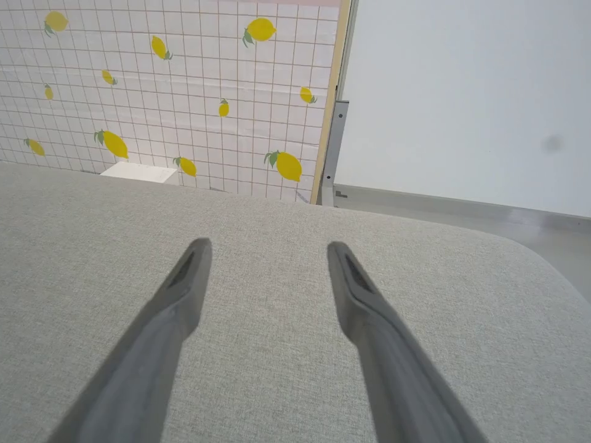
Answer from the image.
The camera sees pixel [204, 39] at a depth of 30.4 in.
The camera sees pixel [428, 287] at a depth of 12.9 in.
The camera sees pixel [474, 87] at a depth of 37.0 in.
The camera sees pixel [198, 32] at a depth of 30.1 in.
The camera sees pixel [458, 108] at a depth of 38.5 in.
